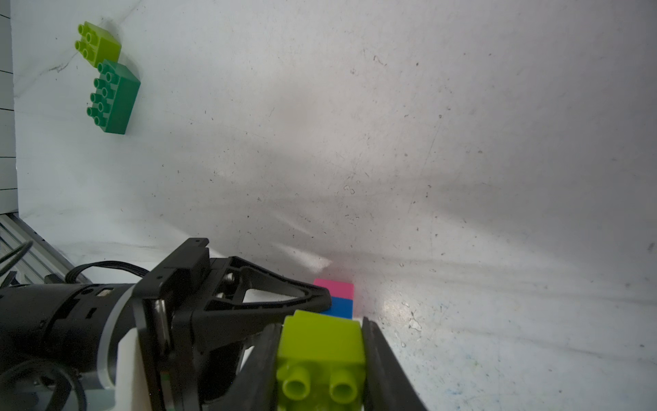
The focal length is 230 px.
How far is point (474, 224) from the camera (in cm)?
14.7
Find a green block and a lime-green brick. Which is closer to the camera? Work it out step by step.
Green block: at (320, 358), depth ~ 7.2 cm
Lime-green brick: at (97, 46), depth ~ 24.0 cm
Compare the depths: 7.2 < 24.0
Closer to the camera: green block
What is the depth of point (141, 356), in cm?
11.6
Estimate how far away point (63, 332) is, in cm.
12.6
